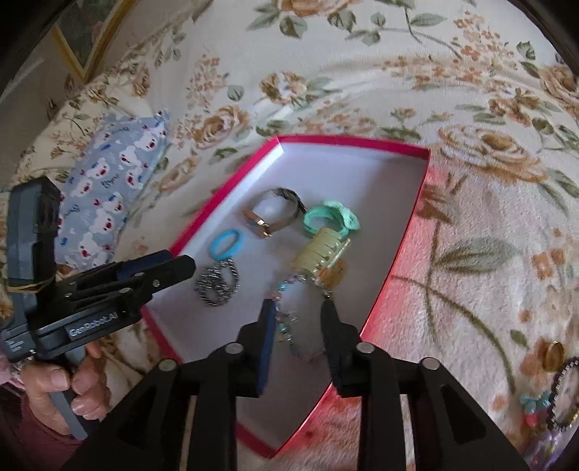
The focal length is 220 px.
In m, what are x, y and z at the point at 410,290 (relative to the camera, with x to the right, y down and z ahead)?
(0.084, 0.030, 0.143)

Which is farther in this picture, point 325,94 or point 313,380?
point 325,94

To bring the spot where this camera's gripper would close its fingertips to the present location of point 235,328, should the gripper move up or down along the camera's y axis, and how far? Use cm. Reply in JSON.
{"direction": "down", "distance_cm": 3.2}

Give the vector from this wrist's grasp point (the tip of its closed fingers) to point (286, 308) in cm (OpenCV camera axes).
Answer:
(-0.7, 1.0, 4.2)

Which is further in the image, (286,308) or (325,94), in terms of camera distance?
(325,94)

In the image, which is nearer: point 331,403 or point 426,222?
point 331,403

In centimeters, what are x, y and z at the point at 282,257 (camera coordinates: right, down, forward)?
(-1.1, 0.8, 20.2)

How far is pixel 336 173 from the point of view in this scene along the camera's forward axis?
24.1 cm

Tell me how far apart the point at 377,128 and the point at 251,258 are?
0.787 ft

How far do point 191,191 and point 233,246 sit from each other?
22.1 centimetres

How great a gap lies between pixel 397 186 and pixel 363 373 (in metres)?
0.182

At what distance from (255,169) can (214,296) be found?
178 millimetres

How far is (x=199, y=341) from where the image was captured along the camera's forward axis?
0.593 ft

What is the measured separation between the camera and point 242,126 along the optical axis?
1.412ft

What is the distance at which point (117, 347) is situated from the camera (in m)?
0.244

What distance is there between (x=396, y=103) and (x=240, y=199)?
0.288 m

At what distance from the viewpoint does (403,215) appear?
0.577 ft

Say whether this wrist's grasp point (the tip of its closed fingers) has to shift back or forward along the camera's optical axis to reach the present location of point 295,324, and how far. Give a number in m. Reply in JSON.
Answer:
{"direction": "forward", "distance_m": 0.031}

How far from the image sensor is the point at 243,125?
16.93 inches

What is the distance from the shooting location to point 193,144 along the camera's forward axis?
50.5cm

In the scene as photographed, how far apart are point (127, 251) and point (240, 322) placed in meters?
0.396

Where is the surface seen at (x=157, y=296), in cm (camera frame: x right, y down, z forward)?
(-16.3, 5.7, 22.6)

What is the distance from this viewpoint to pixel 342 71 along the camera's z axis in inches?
13.16

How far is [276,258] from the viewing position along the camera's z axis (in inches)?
8.00

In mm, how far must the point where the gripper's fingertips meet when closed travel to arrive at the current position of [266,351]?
50

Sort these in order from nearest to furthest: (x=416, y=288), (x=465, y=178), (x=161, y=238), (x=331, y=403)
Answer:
(x=331, y=403), (x=416, y=288), (x=465, y=178), (x=161, y=238)

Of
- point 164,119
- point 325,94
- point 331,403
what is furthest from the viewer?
point 164,119
